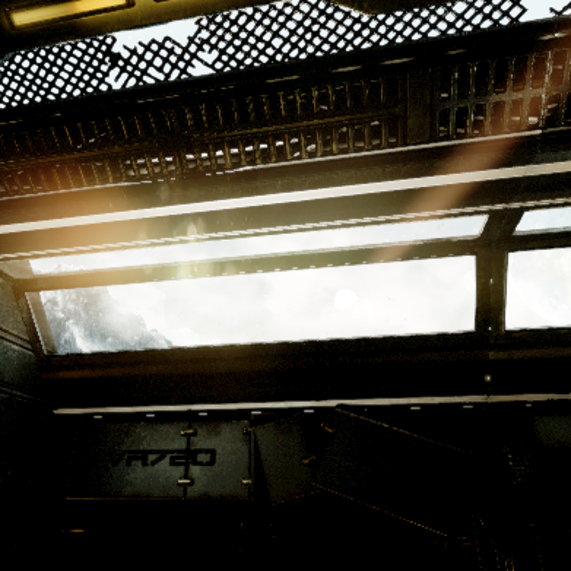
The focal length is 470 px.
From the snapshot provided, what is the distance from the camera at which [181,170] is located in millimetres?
2526

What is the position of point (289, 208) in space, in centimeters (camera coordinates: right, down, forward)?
(2, -46, 275)

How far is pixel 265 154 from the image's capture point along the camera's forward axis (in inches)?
97.5

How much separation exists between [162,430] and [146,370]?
21.1 inches

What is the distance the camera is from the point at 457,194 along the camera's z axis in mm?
2679

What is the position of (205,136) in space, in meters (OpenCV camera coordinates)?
(-0.43, -0.79, 2.43)

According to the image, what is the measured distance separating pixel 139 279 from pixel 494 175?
8.12 ft

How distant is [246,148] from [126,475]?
2.85 m

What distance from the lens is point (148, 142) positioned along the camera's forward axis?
8.06 feet

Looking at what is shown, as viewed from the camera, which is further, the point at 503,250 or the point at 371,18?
the point at 503,250

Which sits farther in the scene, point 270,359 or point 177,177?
point 270,359

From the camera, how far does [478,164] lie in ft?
8.01

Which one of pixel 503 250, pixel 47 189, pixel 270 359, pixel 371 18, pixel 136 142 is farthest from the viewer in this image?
pixel 270 359

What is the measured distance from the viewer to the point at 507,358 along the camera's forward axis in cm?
347

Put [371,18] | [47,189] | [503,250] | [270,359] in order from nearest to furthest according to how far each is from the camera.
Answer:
[371,18] < [47,189] < [503,250] < [270,359]

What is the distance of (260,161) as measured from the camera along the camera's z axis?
2.47m

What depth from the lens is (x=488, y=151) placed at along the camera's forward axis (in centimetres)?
237

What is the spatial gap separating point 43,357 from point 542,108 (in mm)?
3889

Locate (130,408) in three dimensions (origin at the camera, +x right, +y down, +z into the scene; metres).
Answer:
(-1.34, 1.05, 3.94)

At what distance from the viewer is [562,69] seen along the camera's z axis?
7.17ft

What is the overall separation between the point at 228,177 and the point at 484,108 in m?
1.30

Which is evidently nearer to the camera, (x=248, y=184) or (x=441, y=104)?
(x=441, y=104)

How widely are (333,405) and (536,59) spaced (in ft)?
8.61
